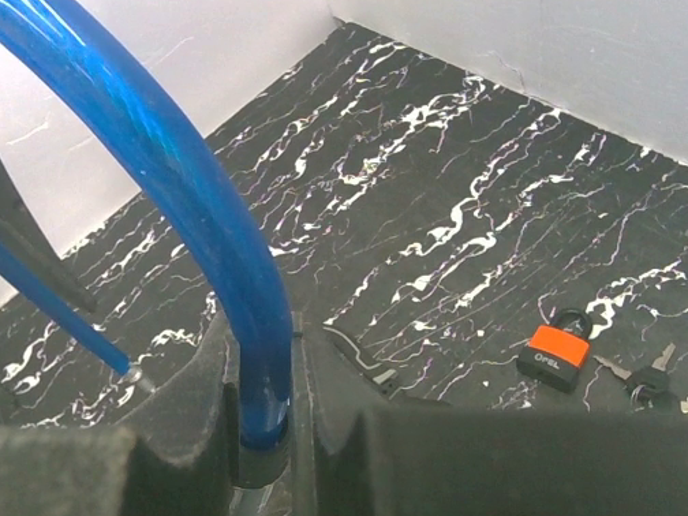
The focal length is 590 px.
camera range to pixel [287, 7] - 88.6 centimetres
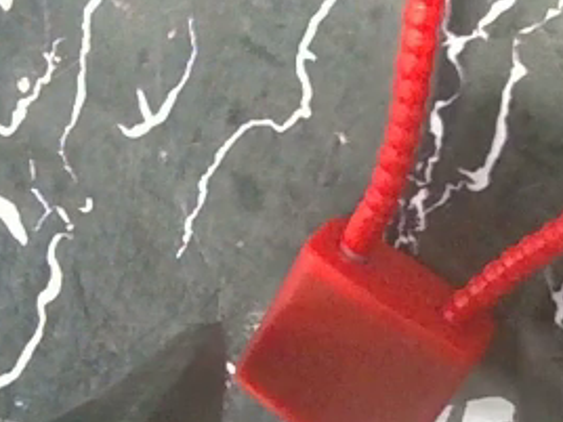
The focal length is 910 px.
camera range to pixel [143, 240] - 18.5 centimetres
